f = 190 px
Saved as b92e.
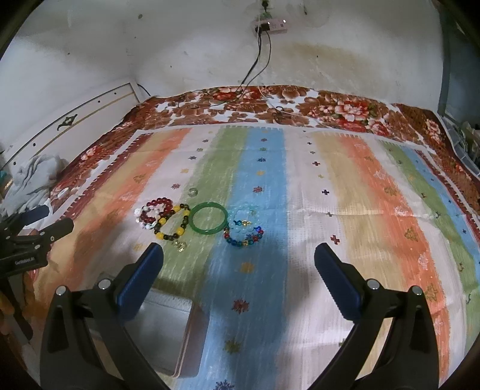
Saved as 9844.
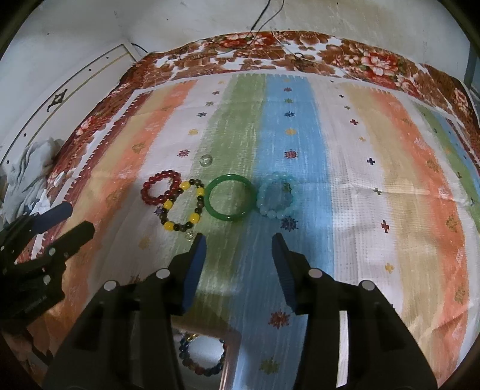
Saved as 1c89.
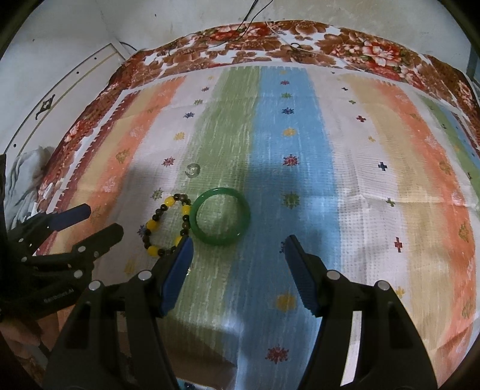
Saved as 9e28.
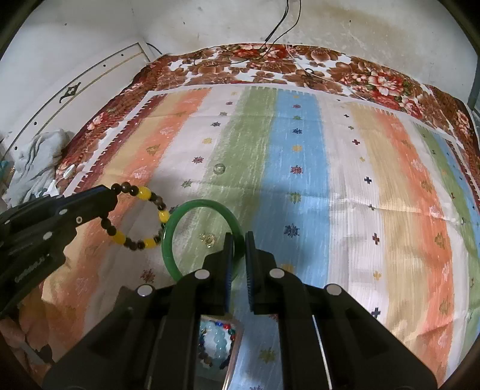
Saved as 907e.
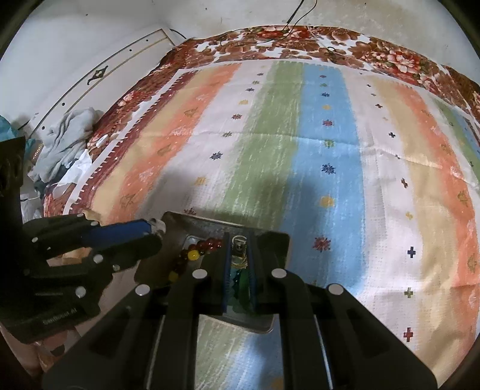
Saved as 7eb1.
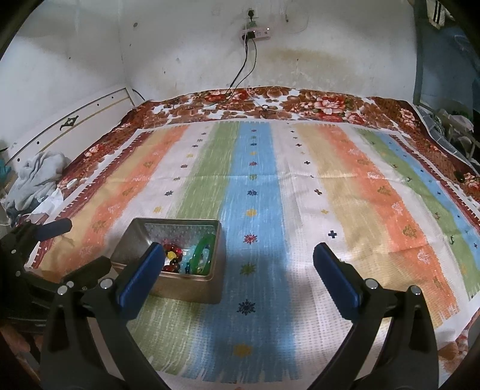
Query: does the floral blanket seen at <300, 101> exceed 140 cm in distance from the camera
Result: no
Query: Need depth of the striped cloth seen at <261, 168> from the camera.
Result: approximately 45.9 cm
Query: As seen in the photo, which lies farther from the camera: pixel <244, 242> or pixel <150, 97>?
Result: pixel <150, 97>
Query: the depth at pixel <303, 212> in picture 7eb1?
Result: approximately 33.0 cm
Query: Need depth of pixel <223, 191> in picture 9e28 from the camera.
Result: approximately 31.0 cm
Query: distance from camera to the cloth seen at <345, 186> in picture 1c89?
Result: approximately 21.0 cm
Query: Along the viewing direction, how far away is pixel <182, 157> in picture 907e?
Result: approximately 33.8 cm
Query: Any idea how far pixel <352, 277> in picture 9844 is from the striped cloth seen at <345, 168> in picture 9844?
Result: approximately 16.5 cm
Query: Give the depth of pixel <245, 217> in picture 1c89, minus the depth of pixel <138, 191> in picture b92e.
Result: -19.9 cm
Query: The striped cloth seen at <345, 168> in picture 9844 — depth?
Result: approximately 25.5 cm
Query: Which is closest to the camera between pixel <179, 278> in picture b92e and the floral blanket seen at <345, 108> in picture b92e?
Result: pixel <179, 278> in picture b92e
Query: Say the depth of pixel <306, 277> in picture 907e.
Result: approximately 18.6 cm
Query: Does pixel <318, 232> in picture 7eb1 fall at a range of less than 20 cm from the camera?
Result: no
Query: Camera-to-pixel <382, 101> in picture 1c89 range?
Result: approximately 29.0 cm
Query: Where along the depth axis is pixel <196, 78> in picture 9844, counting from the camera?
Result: approximately 53.2 cm
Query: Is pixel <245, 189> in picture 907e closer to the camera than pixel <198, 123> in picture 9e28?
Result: yes
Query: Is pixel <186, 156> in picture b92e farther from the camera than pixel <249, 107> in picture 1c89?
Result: yes
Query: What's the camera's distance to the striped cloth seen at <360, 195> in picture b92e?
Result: approximately 34.4 cm
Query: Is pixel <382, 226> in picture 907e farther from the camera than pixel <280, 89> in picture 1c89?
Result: no
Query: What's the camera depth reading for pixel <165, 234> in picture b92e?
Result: approximately 31.2 cm
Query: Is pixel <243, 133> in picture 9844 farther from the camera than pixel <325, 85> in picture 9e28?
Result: no
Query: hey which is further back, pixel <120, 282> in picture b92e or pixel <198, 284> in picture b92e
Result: pixel <198, 284> in picture b92e
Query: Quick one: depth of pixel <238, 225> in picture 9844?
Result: approximately 23.6 cm
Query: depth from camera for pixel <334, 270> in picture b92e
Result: approximately 7.9 cm
